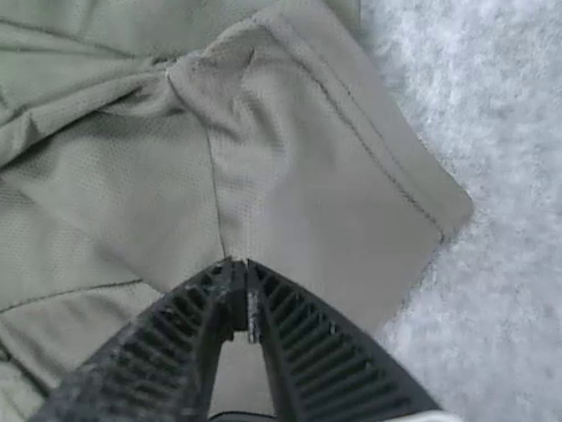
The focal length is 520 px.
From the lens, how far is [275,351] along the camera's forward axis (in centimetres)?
10.2

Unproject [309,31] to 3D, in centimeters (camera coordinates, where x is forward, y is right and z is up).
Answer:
(18.4, 1.0, 6.4)

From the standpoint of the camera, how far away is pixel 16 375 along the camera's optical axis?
195 mm

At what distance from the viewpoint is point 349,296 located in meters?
0.198

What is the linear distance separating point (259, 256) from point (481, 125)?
0.315ft

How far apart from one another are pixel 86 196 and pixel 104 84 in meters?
0.041

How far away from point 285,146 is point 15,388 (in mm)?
133

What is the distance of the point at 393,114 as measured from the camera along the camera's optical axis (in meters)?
0.190

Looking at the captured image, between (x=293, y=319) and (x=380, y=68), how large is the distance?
0.117 metres

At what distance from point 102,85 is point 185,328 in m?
0.113

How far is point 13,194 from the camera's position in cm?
19.1

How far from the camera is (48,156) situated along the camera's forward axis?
0.188m

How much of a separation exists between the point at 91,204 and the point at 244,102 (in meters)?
0.067

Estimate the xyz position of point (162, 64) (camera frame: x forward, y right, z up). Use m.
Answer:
(0.188, -0.043, 0.053)

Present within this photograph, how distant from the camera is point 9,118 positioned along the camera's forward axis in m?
0.182

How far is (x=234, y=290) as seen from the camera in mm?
120

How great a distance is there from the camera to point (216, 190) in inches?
7.41

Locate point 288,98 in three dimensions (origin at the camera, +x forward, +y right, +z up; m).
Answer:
(0.187, 0.003, 0.041)
